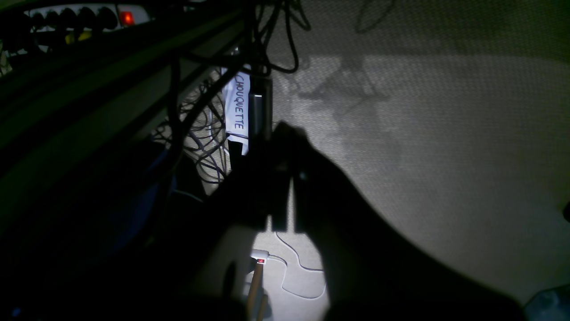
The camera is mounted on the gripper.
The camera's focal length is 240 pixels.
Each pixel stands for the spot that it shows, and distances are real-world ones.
Can you estimate how far the spot at [558, 106] is from the spot at [567, 94]?
=> 0.8 inches
please estimate depth for the spot at [558, 106]
=> 16.2 inches
What's the camera depth reading for the spot at [566, 146]?
=> 17.7 inches
Checking: how far is the spot at [450, 80] from my camera right now?
=> 15.8 inches
please estimate depth for the spot at [567, 94]
=> 15.8 inches
how far away is the spot at [455, 66] from the camera in this shot
=> 15.3 inches
Estimate the distance between the camera and the spot at [447, 88].
=> 16.1 inches
